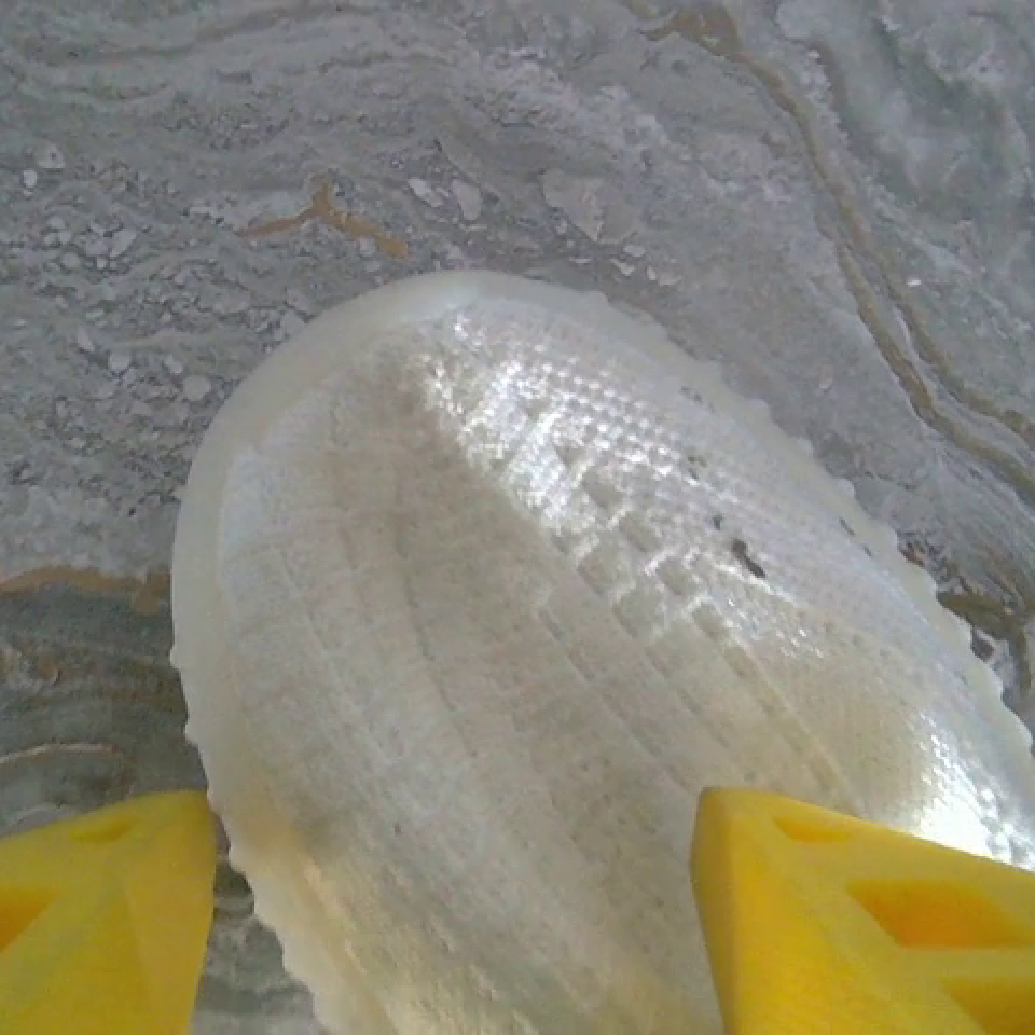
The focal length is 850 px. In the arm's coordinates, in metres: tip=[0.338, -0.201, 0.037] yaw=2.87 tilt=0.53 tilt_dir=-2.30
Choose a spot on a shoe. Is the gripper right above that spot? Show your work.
Shoe: at (520, 587)
Spot straight below the gripper: (453, 837)
Gap right in the picture: about 0.006 m
Gap up in the picture: about 0.028 m
Picture right, in the arm's axes = (cos(yaw), sin(yaw)) = (cos(2.87), sin(2.87)) = (-0.963, 0.268)
Picture up, in the arm's axes = (-sin(yaw), cos(yaw)) = (-0.268, -0.963)
Move = gap right * picture right + gap up * picture up = 0.006 * (-0.963, 0.268) + 0.028 * (-0.268, -0.963) = (-0.013, -0.025) m
Target = tip + move = (0.338, -0.201) + (-0.013, -0.025) = (0.325, -0.226) m
Distance to move = sqrt((-0.013)^2 + (-0.025)^2) = 0.028 m
Lined up (within 0.02 m)? 0.028 >= 0.02, so no
